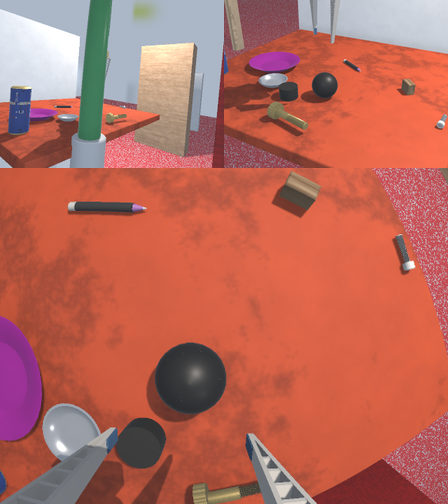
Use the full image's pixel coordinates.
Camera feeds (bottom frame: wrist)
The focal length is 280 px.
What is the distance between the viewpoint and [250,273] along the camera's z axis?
0.957 ft

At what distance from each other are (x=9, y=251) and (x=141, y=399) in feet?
0.84

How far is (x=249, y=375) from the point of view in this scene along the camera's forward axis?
29.6 cm

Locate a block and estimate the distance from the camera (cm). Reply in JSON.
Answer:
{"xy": [300, 190], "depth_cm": 25.9}

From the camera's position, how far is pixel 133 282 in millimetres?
287

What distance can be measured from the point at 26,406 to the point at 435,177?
5.278 feet

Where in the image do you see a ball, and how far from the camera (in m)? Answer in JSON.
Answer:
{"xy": [190, 378], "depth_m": 0.227}

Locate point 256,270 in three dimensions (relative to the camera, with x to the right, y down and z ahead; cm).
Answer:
(3.4, -6.9, 29.2)

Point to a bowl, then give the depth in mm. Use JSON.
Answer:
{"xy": [68, 429], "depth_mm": 287}

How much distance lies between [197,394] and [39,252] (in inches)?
10.08

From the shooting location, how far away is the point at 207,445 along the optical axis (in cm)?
29.8

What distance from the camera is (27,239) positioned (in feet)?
0.92

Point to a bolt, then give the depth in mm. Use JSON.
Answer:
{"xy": [223, 494], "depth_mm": 276}

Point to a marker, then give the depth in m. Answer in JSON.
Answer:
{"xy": [105, 207], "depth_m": 0.272}

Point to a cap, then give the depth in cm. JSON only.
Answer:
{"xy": [141, 442], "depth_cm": 26.3}

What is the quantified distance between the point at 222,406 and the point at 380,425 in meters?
0.20

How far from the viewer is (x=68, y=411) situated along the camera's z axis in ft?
0.93

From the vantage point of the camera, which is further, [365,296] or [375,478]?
[375,478]

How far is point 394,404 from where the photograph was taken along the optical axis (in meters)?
0.30

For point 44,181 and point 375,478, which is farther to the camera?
point 375,478

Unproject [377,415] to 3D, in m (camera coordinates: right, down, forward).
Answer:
(0.189, 0.097, 0.304)

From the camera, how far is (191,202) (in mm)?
286
